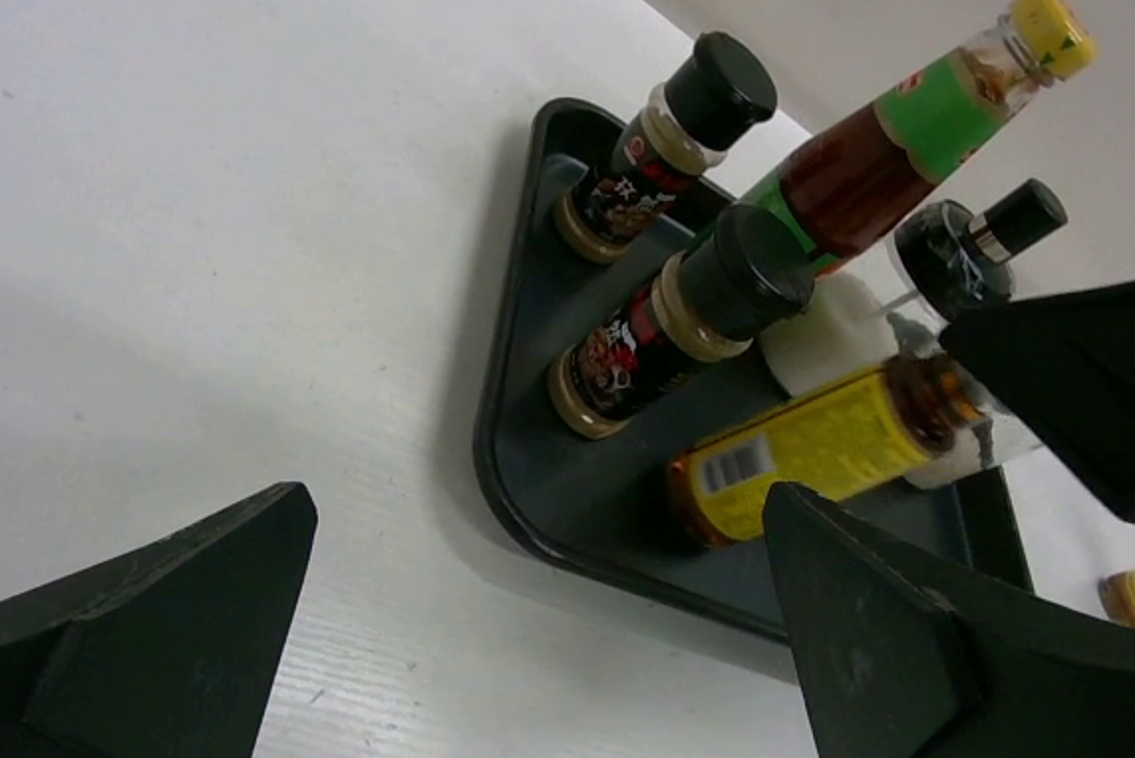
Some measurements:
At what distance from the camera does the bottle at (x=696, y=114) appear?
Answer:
Approximately 12 in.
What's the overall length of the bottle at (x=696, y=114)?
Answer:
Approximately 4 in.
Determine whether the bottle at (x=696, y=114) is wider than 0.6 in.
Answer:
Yes.
